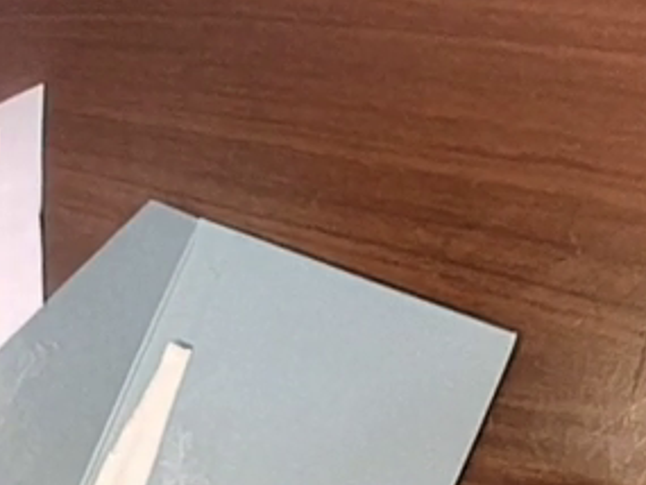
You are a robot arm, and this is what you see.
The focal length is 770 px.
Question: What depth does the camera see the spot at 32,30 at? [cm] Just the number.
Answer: 32.2

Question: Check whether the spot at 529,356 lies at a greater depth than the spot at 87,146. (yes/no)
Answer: No.

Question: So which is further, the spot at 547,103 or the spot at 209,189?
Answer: spot at 209,189

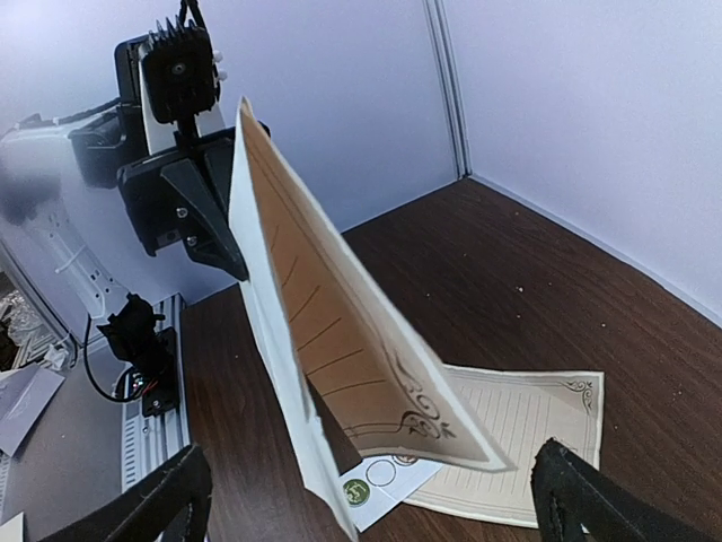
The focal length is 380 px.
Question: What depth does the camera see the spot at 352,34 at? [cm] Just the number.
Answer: 65.5

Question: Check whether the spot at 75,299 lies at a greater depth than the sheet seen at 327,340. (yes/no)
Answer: Yes.

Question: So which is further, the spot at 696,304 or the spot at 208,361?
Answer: spot at 208,361

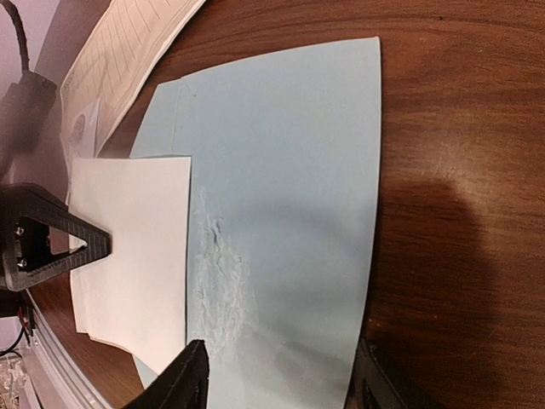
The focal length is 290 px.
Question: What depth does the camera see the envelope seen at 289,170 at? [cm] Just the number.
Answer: 11.2

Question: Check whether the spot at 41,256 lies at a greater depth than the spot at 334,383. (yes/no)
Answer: Yes.

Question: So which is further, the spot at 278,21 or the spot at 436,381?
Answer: spot at 278,21

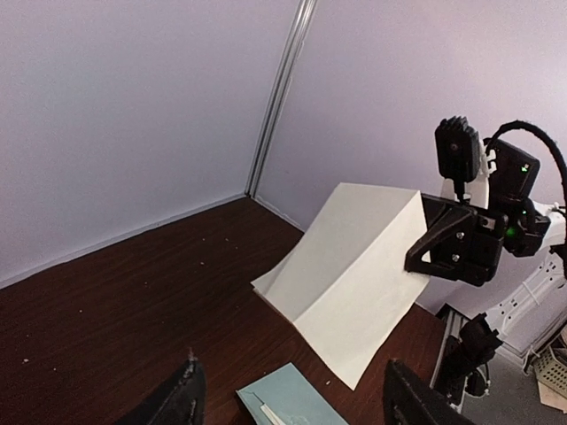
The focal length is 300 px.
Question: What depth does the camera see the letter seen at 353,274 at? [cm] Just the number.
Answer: 18.2

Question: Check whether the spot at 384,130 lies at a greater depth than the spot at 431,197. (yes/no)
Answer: Yes.

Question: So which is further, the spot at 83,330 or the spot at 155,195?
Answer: spot at 155,195

